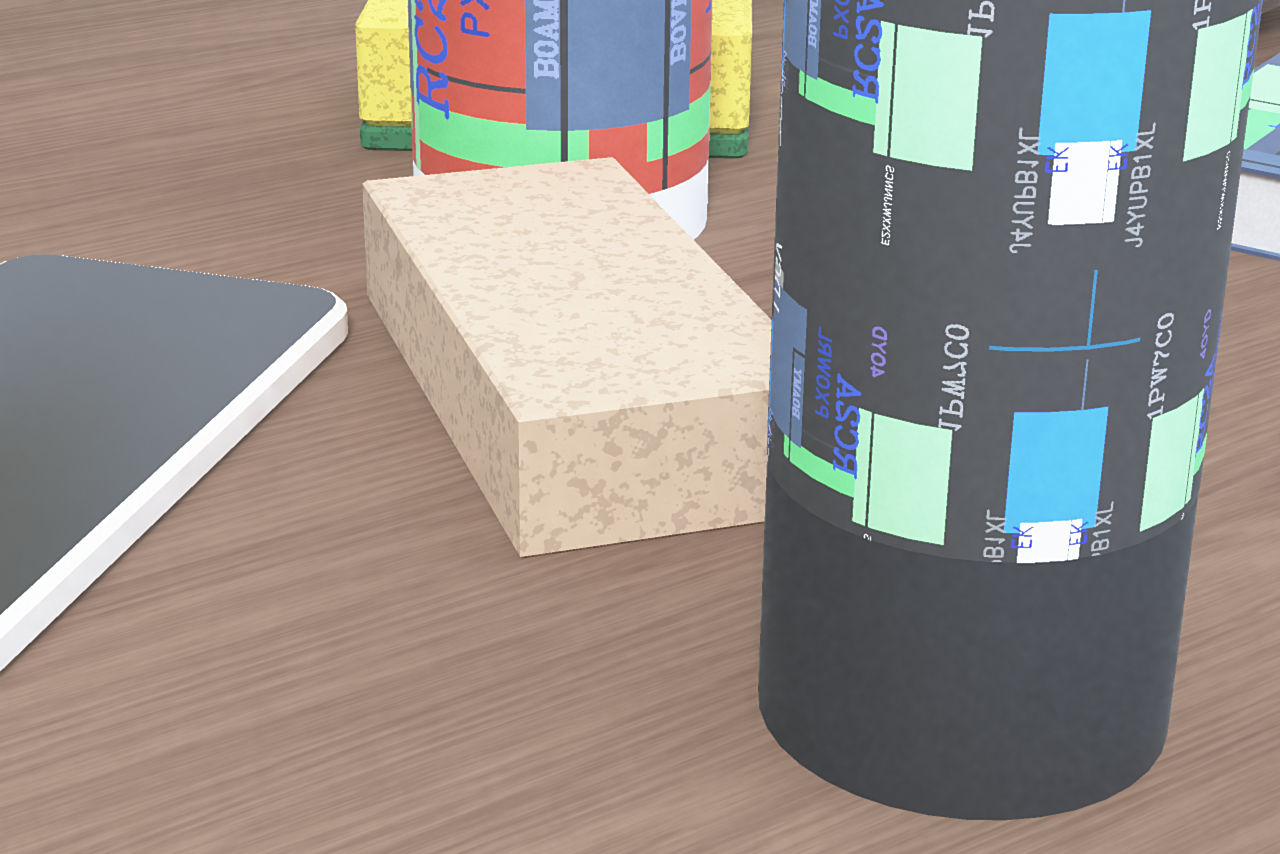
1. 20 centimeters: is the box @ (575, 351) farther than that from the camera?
yes
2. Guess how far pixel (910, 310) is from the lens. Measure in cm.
The photo places pixel (910, 310) at a depth of 28.6 centimeters.
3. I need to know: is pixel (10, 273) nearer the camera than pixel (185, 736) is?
no
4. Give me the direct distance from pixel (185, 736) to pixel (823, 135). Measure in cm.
distance from pixel (185, 736) to pixel (823, 135) is roughly 12.7 centimeters
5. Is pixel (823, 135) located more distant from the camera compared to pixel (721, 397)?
no
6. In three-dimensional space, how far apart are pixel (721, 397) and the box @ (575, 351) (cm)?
Measured in 3D, the distance from pixel (721, 397) to the box @ (575, 351) is 2.9 centimeters.
